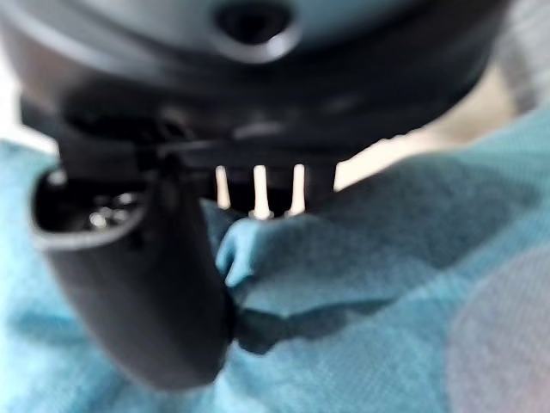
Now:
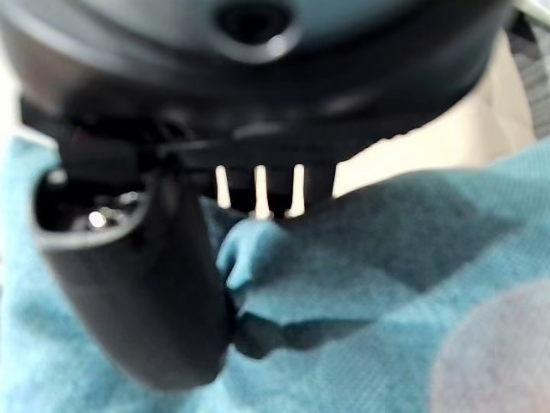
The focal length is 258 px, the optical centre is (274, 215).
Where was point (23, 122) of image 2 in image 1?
on the gripper
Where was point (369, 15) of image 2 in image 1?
on the gripper
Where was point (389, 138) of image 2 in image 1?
on the gripper
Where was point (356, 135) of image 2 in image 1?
on the gripper
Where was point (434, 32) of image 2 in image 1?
on the gripper
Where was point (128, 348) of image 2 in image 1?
on the gripper
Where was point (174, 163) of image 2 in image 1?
on the gripper
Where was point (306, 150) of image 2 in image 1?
on the gripper
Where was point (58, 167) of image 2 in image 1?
on the gripper
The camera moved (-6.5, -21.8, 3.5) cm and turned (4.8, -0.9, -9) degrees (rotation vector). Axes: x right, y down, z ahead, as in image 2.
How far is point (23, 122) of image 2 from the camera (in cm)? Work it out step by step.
Same point in image 1: it moves with the camera, so can't triangulate
Estimated depth: about 5.5 cm
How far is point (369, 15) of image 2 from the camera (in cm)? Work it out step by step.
Same point in image 1: it moves with the camera, so can't triangulate
Estimated depth: about 4.4 cm
